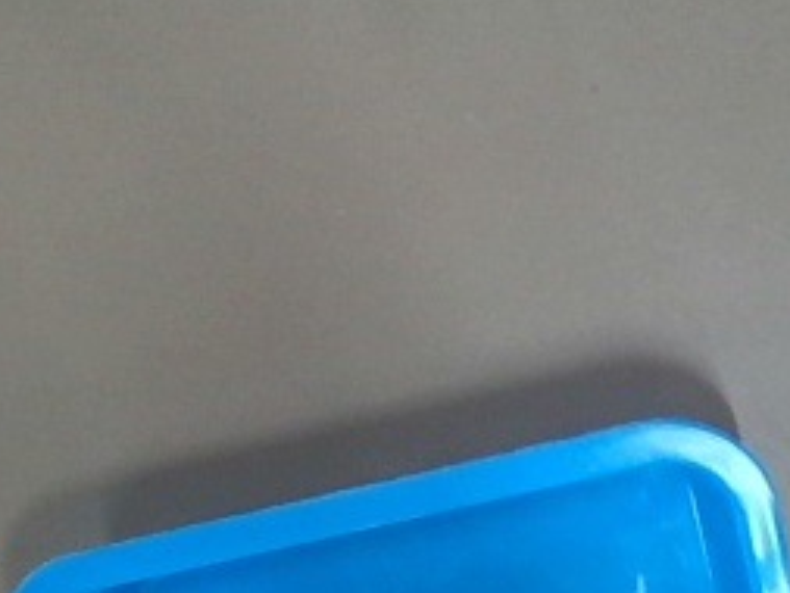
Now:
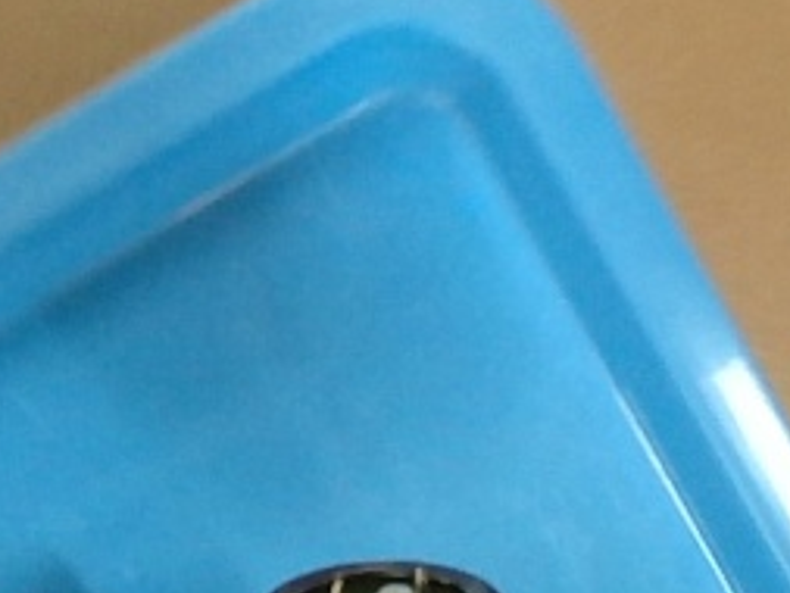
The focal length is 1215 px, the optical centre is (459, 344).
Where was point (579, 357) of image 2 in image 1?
out of view
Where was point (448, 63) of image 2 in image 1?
[688, 472]
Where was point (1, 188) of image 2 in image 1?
[432, 492]
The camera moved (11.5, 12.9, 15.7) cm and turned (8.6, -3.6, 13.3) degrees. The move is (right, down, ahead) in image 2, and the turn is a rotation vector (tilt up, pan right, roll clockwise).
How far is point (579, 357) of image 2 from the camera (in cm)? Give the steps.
In image 1: out of view, so can't triangulate
Estimated depth ≈ 24.6 cm
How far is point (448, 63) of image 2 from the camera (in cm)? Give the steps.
In image 1: (688, 472)
Lens distortion: small
With the camera's turn undone = (688, 472) rotated by (-8.6, 3.6, -13.3) degrees = (820, 594)
Shift in y = 594 − 63 = 531 px
Pixels from centre = 594 − 344 = 250 px
Depth = (focal length × move down − pixels from centre × move ahead) ÷ shift = (1215 × 12.9 − 250 × 15.7) ÷ 531 = (15673.5 − 3925) ÷ 531 = 11748.5 ÷ 531 = 22.1 cm
